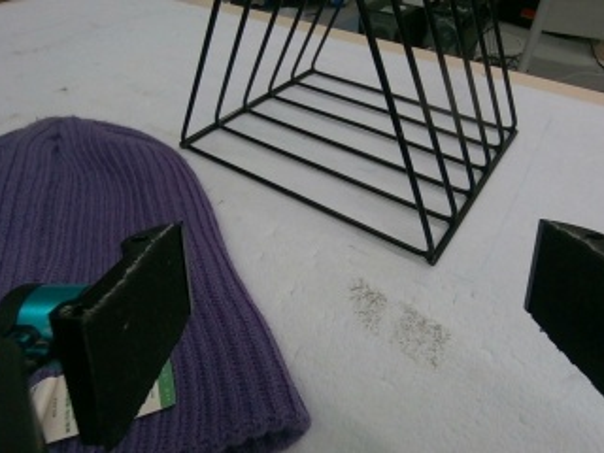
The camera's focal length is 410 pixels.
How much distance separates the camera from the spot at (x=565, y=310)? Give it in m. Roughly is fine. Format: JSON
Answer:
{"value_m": 0.08}
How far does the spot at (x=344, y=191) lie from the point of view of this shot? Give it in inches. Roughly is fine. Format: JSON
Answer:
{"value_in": 10}
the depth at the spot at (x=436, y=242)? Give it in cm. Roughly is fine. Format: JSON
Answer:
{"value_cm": 22}
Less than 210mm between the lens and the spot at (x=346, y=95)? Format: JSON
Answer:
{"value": false}
